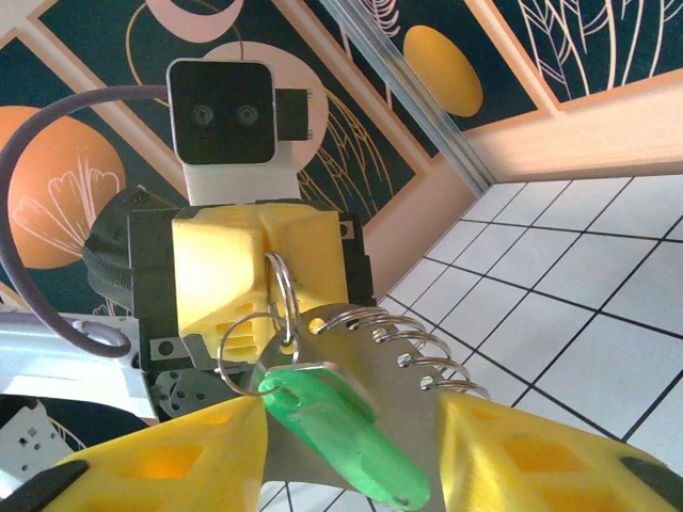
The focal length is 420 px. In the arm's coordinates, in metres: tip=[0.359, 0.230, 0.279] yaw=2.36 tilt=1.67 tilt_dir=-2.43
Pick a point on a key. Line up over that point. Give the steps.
Key: at (344, 435)
Where the gripper would land: (350, 415)
Error right in the image ≈ -0.003 m
Error up in the image ≈ -0.001 m
Image right, in the arm's axes = (cos(yaw), sin(yaw)) = (cos(2.36), sin(2.36)) = (-0.710, 0.704)
Image up, in the arm's axes = (-sin(yaw), cos(yaw)) = (-0.704, -0.710)
Move = error right × image right + error up × image up = -0.003 × (-0.710, 0.704) + (-0.001) × (-0.704, -0.710) = (0.003, -0.001) m
Goal = tip + move = (0.359, 0.230) + (0.003, -0.001) = (0.362, 0.229) m
Distance to move = √(0.003² + (-0.001)²) = 0.003 m
Lined up to begin with (within 0.02 m)? 0.003 < 0.02, so yes
